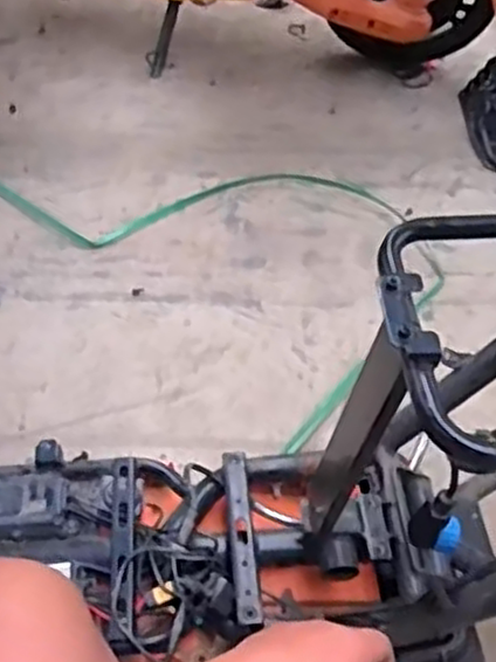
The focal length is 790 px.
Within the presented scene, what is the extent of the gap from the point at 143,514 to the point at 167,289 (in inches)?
24.33

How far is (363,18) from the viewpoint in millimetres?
1763

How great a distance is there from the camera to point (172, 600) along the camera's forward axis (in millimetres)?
761

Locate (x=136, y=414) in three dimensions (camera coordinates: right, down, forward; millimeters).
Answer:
(-179, 133, 1241)

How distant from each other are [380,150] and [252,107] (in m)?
0.319

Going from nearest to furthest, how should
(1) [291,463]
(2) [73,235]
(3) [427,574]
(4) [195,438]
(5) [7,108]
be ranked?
1. (3) [427,574]
2. (1) [291,463]
3. (4) [195,438]
4. (2) [73,235]
5. (5) [7,108]

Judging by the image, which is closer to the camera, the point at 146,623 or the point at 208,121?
the point at 146,623

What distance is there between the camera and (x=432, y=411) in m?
0.528

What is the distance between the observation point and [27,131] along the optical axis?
1639 millimetres

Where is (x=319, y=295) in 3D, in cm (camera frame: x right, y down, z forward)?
(12.7, -6.3, 145.1)

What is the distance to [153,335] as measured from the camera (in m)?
1.338

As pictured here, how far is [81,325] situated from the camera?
52.80 inches

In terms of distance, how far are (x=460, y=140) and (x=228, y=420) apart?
3.030 feet

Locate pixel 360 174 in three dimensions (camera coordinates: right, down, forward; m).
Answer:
(0.231, -0.324, 1.696)

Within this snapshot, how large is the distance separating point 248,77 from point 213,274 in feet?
2.351

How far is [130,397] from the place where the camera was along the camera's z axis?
49.38 inches

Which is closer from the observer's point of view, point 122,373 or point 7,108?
point 122,373

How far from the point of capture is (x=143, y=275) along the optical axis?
4.708ft

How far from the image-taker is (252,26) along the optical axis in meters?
2.011

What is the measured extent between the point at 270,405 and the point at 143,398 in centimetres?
20.5

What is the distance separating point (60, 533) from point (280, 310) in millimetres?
681

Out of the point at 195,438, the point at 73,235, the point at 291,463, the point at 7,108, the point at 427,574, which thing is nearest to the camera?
the point at 427,574

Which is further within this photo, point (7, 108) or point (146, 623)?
point (7, 108)
